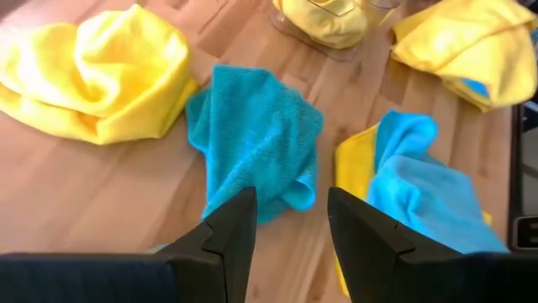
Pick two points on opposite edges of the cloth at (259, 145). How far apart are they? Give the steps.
Actual span ≈ 14.1 cm
Edge pixels: (189, 138), (315, 151)
Span in the image = sqrt((315 - 189)^2 + (151 - 138)^2) = 127 px
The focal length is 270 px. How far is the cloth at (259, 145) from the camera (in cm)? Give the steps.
Distance from the camera = focal length * actual span / span in the image = 270 * 14.1 / 127 = 30.0 cm
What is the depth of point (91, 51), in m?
0.286
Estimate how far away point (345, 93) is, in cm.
39.6
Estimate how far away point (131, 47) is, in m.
0.301
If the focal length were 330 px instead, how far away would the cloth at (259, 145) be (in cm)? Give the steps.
Distance from the camera = focal length * actual span / span in the image = 330 * 14.1 / 127 = 36.6 cm
